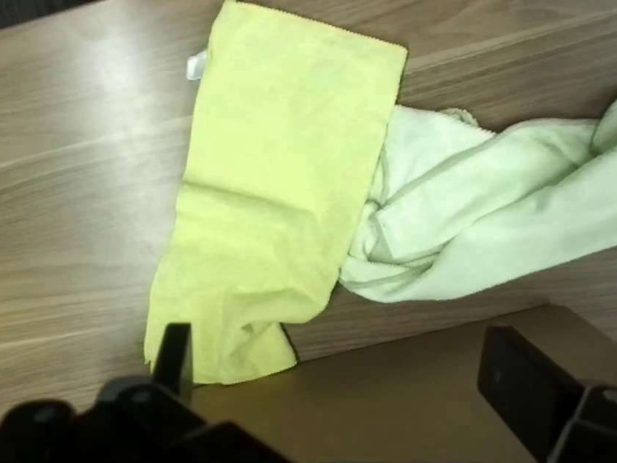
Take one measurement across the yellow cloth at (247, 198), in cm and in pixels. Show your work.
Physical size ~ 15.4 cm
Edge pixels: (182, 182), (355, 226)
Size in the image = sqrt((355 - 182)**2 + (226 - 182)**2) = 179 px
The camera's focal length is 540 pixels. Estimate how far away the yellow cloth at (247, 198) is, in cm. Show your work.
Depth = focal length * physical size / size in the image = 540 * 15.4 / 179 = 46.5 cm
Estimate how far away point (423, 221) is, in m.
0.456
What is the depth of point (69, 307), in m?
0.542
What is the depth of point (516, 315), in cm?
49.0
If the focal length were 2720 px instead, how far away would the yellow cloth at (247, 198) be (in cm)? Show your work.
Depth = focal length * physical size / size in the image = 2720 * 15.4 / 179 = 234.0 cm
